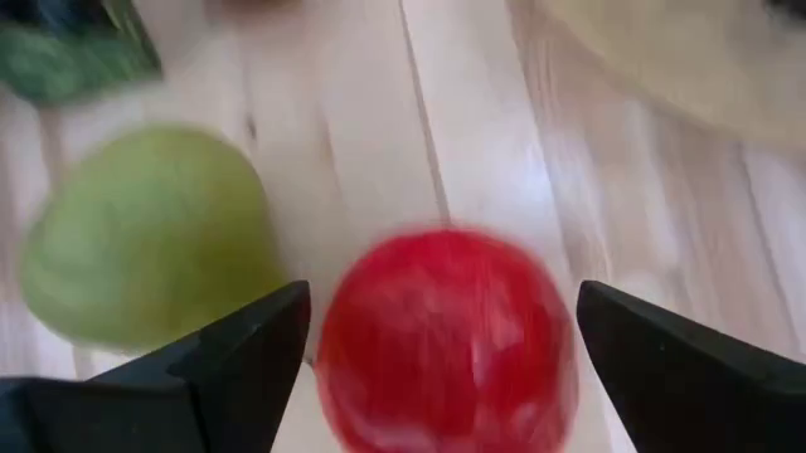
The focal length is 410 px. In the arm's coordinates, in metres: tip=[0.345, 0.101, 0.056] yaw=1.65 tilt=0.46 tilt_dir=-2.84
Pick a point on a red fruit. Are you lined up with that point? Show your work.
Red fruit: pixel (448, 340)
Where the gripper would land: (448, 298)
Error right in the image ~ 0.000 m
Error up in the image ~ -0.011 m
Image right, in the arm's axes = (cos(yaw), sin(yaw)) = (cos(1.65), sin(1.65)) = (-0.079, 0.997)
Image up, in the arm's axes = (-sin(yaw), cos(yaw)) = (-0.997, -0.079)
Move = error right * image right + error up * image up = 0.000 * (-0.079, 0.997) + (-0.011) * (-0.997, -0.079) = (0.011, 0.001) m
Goal = tip + move = (0.345, 0.101) + (0.011, 0.001) = (0.356, 0.102) m
Length of the move = sqrt(0.011**2 + 0.001**2) = 0.011 m
Lined up (within 0.02 m)? 0.011 < 0.02, so yes
